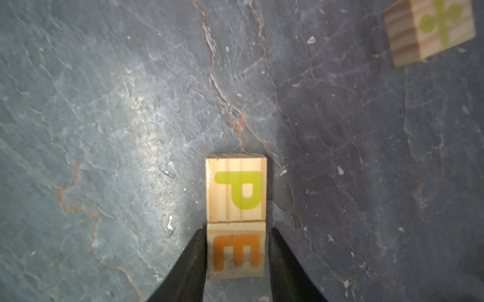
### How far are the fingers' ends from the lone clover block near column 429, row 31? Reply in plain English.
That's about 14.1 centimeters.

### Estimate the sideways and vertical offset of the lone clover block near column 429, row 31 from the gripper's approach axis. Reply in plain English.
The gripper should go 9.4 centimeters to the right and 9.8 centimeters up.

